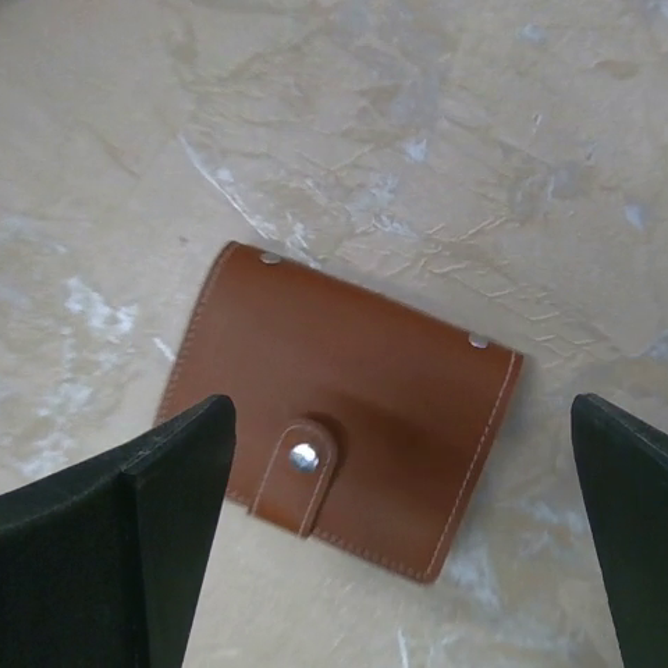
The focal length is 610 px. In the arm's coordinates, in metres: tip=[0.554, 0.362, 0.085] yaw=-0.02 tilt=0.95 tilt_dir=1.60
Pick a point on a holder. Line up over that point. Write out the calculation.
Holder: pixel (344, 402)
Going straight down, the gripper lands at: (411, 399)
Error right in the image ≈ -0.021 m
Error up in the image ≈ -0.001 m
Image right, in the arm's axes = (cos(yaw), sin(yaw)) = (cos(-0.02), sin(-0.02)) = (1.000, -0.020)
Image up, in the arm's axes = (-sin(yaw), cos(yaw)) = (0.020, 1.000)
Move = error right × image right + error up × image up = -0.021 × (1.000, -0.020) + (-0.001) × (0.020, 1.000) = (-0.021, -0.001) m
Goal = tip + move = (0.554, 0.362) + (-0.021, -0.001) = (0.533, 0.361) m
Distance to move = √((-0.021)² + (-0.001)²) = 0.021 m
Already lined up (within 0.02 m)? 0.021 ≥ 0.02, so no
